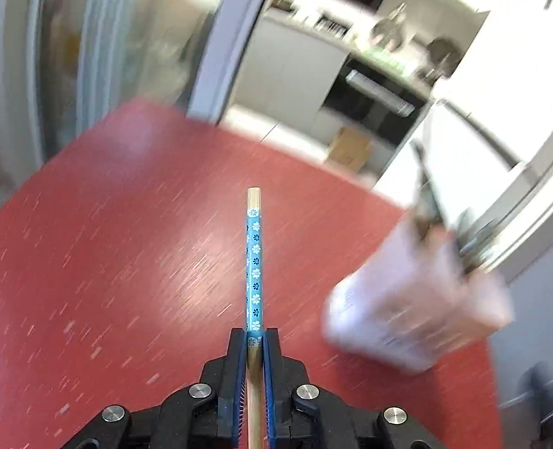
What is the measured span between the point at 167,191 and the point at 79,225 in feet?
0.380

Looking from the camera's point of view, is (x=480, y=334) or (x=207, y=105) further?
(x=207, y=105)

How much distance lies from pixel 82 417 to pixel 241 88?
206.3 cm

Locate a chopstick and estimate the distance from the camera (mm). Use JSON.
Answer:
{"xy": [254, 266], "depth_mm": 131}

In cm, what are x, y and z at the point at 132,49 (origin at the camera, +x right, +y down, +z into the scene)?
(-32.8, -44.0, 51.5)

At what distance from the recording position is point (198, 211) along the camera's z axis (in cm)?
32.3

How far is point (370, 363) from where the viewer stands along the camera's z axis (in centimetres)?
26.4

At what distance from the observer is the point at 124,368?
0.571 ft

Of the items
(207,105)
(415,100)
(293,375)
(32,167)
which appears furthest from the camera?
(415,100)

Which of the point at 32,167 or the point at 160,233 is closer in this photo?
the point at 160,233

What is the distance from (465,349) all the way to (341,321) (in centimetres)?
27.5

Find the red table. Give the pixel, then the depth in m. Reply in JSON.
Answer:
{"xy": [93, 249], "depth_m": 0.234}

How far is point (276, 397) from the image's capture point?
70 millimetres

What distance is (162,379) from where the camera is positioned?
0.594 feet

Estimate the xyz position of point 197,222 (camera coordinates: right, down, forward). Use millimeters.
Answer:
(-89, -3, 309)

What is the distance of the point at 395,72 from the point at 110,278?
188.5 cm

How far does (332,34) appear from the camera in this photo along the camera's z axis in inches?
63.68

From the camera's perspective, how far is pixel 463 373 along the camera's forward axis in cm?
30.4

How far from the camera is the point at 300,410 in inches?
2.61
